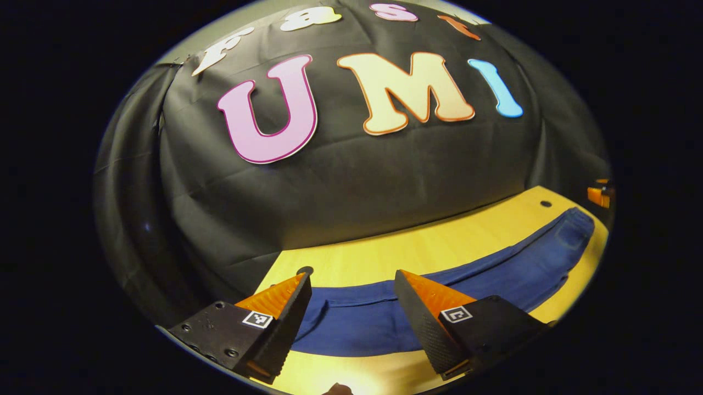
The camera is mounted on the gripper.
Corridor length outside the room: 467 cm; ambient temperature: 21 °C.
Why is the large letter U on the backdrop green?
The large letter U is not green; it is pink with a purple outline.
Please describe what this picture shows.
A fisheye view shows a two-fingered gripper over dark blue fabric on a light wooden surface, with colourful letters mounted on a black cloth backdrop.
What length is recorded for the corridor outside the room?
467 cm.
In this picture, how far from the camera is the wooden worktop at <417, 249> in metres?
0.417
Please identify which of the spot at <310, 107> and the spot at <430, 205> is nearest the camera.
spot at <310, 107>
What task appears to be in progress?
The gripper appears to be positioned to handle the dark blue fabric on the table.
From the camera's point of view, is the spot at <305, 91> more than 0.5m away? (yes/no)
no
depth of the spot at <201, 212> relative to the spot at <441, 282>, how much more
In metres, please.
0.216
